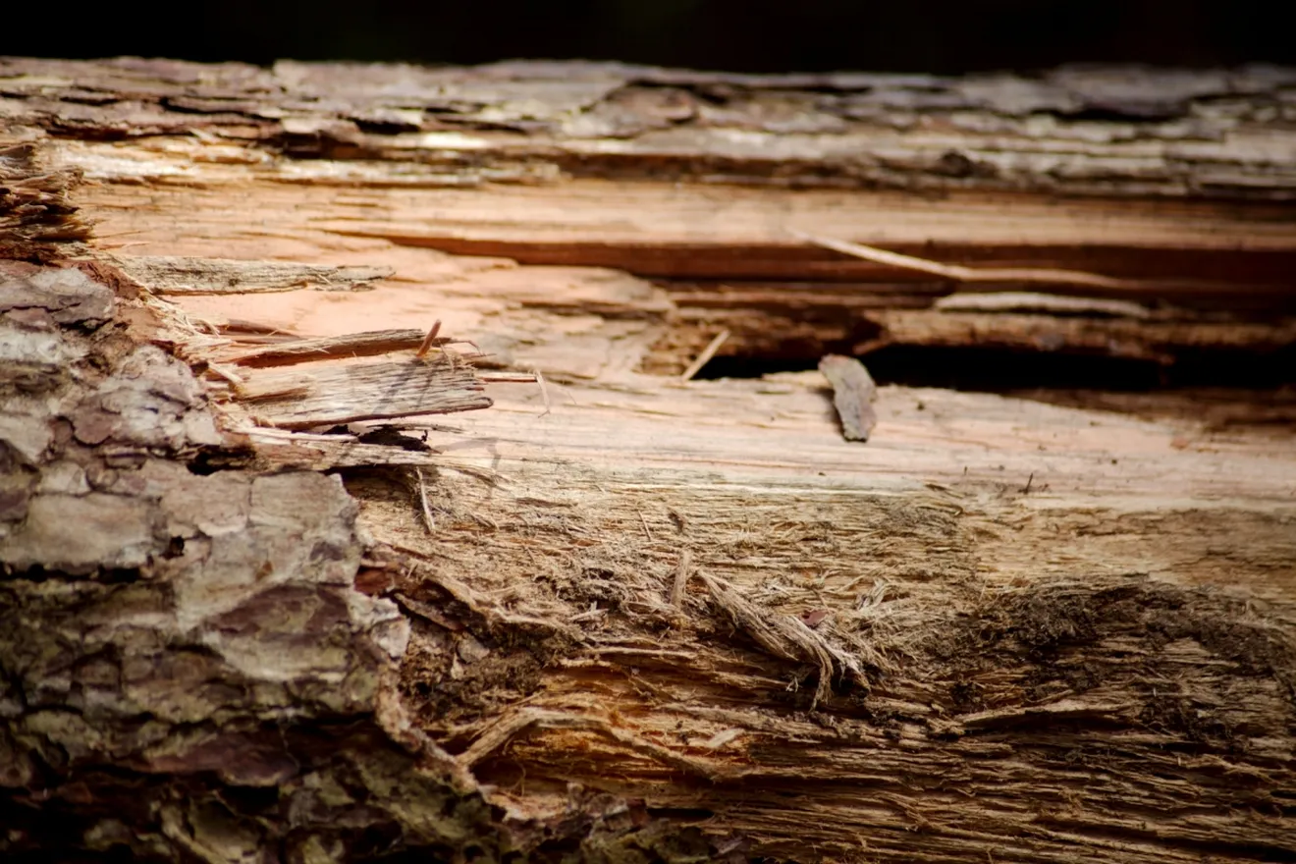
Quick check: how far is the splintered wood @ (360, 392) from the broken wood chip @ (240, 274) (cm)?

5 cm

Report the depth value at the broken wood chip @ (240, 274). [cm]

29 cm

Compute the norm of the vector from pixel (1244, 521) to the wood splinter @ (851, 396). [cm]

10 cm

In the actual world, pixel (393, 405) is how far from pixel (749, 575) (cm)?

9 cm

What is the distance between the camera and the wood splinter @ (851, 396) (cm)?

32 cm

depth of the splintered wood @ (360, 392)
[cm]

27 cm

